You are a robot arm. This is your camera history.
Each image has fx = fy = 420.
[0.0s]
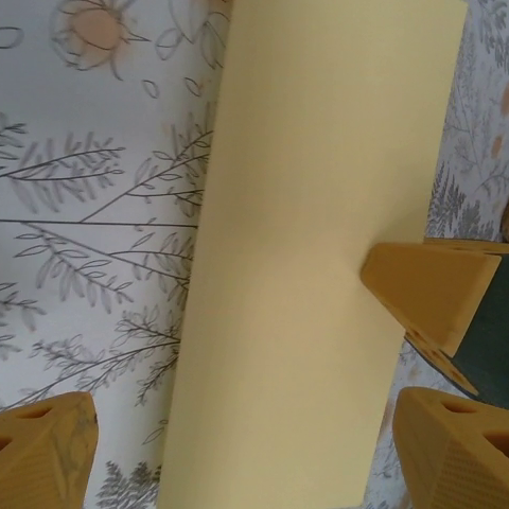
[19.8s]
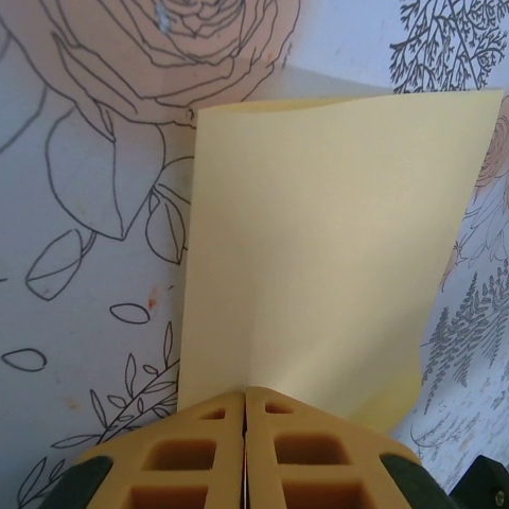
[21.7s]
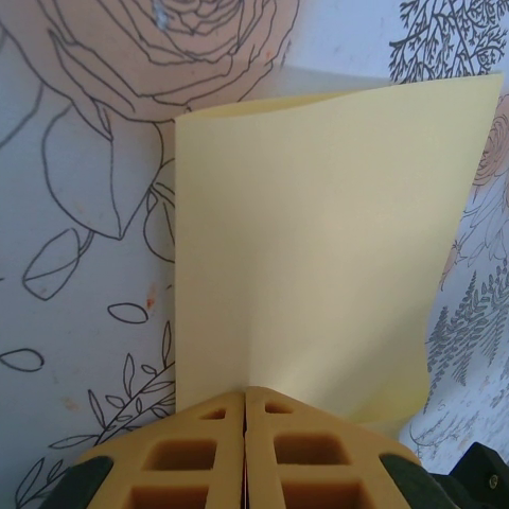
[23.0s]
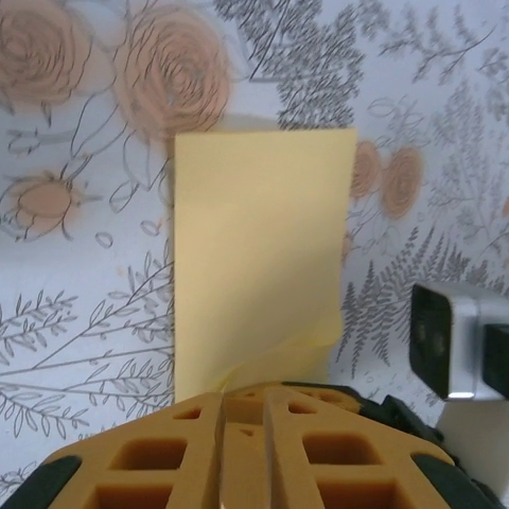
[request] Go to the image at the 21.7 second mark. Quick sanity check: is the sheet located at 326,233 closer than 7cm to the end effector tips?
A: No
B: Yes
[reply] B: Yes
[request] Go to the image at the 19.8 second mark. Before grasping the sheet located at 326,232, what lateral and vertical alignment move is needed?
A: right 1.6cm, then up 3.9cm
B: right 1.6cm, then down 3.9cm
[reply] A: right 1.6cm, then up 3.9cm
